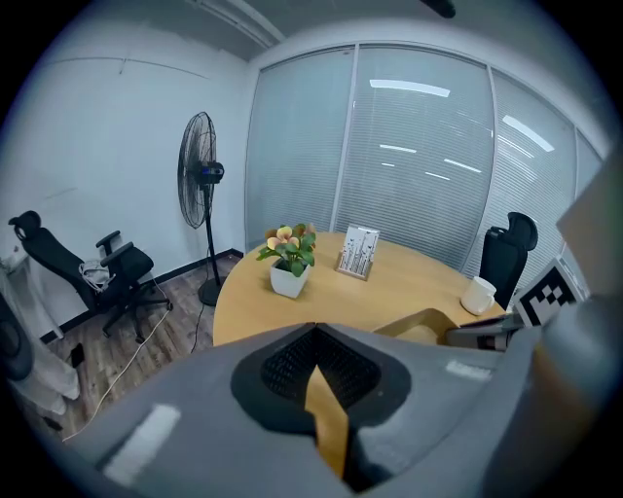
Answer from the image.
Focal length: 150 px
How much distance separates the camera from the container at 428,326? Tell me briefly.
Roughly 20.7 centimeters.

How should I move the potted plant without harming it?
Hold it by its white pot and keep it upright, rather than pulling on the leaves or flowers.

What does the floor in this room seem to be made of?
It looks like wood or wood-effect planks.

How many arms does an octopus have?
An octopus has eight arms.

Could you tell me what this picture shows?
It shows a fisheye view of an office room with a round-edged table holding a potted plant, a small card or sign and a white mug, with a standing fan, black office chairs and glass panels with blinds around it.

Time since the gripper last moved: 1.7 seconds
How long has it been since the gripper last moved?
1.7 seconds.

